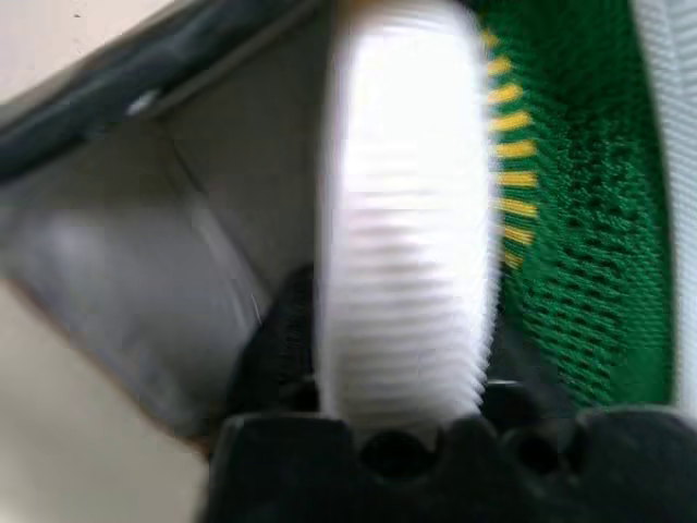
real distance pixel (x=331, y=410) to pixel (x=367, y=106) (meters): 0.053
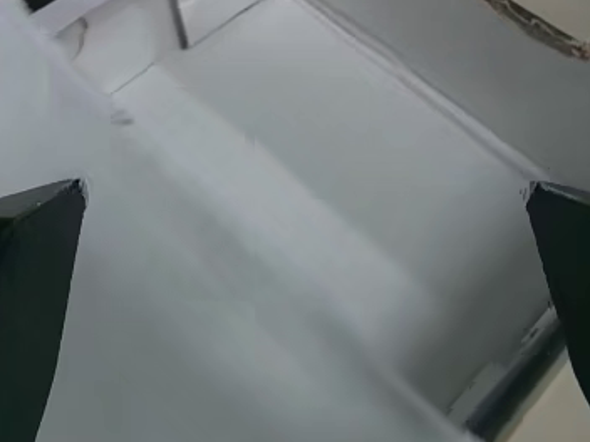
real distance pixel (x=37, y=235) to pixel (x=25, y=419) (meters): 0.022
